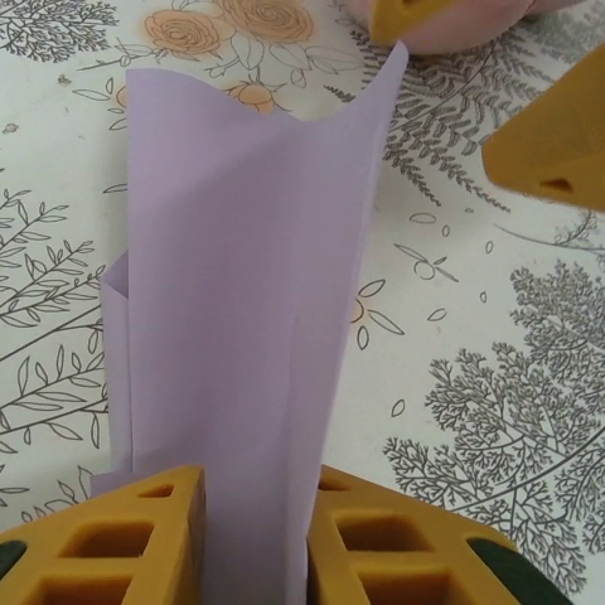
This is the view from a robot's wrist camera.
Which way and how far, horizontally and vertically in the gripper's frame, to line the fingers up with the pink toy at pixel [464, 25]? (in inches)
right 3.1 in, up 3.4 in
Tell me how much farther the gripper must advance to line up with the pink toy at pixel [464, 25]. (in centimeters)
13.0 cm
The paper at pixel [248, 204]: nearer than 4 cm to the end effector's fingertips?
no
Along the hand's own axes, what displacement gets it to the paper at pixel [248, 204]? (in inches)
right 0.1 in, up 1.4 in, forward 2.7 in
